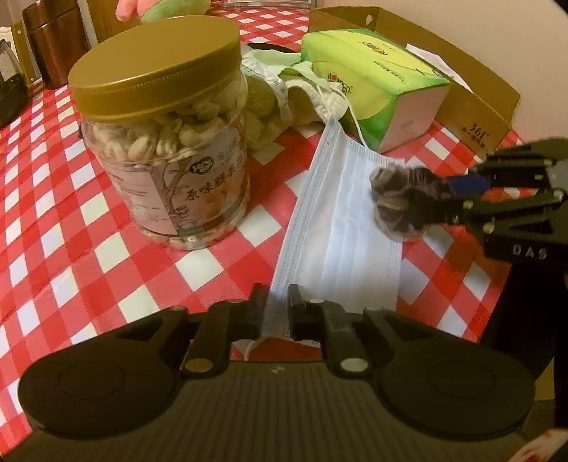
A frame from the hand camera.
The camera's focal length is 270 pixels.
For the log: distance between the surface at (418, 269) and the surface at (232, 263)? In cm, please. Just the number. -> 14.5
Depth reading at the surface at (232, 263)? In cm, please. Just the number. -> 18.8
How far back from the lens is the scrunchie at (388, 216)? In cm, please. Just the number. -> 18.2
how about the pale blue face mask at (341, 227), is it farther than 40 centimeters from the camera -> No.
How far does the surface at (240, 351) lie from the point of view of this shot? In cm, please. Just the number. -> 15.6
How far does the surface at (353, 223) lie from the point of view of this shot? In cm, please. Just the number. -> 20.0
